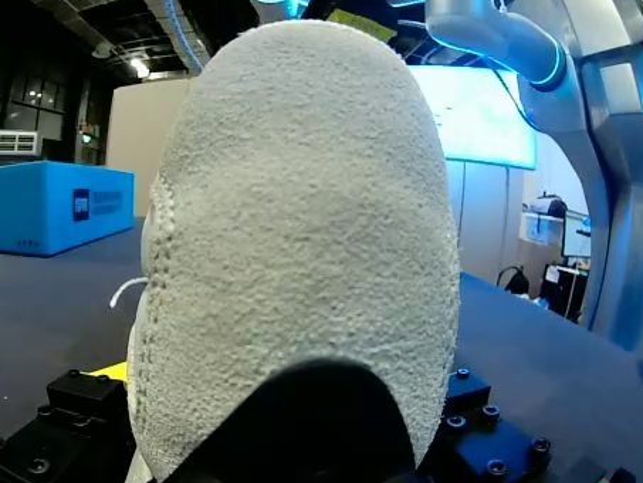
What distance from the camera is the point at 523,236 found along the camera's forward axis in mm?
2558

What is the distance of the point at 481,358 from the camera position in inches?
7.18

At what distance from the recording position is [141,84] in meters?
2.067

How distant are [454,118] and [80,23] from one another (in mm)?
5933

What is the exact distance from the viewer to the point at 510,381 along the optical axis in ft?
0.494

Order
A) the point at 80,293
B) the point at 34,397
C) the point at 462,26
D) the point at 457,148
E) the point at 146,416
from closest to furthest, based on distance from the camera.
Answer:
1. the point at 146,416
2. the point at 34,397
3. the point at 80,293
4. the point at 462,26
5. the point at 457,148

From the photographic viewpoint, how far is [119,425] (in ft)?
0.177

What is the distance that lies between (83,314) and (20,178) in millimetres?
302

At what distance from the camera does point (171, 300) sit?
0.043 meters

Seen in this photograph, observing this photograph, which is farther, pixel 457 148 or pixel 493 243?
pixel 493 243

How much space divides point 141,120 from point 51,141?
4.084 metres

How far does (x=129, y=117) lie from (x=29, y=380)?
2.788m

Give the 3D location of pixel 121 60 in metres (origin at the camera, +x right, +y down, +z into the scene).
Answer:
(-4.014, -3.918, 4.422)

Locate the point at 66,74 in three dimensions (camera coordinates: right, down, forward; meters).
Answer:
(-5.006, -3.536, 3.719)

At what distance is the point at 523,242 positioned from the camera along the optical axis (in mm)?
2492

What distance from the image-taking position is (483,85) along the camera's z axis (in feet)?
5.208

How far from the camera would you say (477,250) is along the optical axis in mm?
2460

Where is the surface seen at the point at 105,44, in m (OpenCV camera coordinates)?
(-3.912, -3.880, 3.699)

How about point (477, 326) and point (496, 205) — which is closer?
point (477, 326)

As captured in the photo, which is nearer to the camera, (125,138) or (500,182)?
(125,138)

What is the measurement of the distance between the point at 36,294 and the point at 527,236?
3333mm

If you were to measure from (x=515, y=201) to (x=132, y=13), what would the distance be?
243.56 inches

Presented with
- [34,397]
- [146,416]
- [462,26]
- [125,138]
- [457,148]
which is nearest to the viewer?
[146,416]
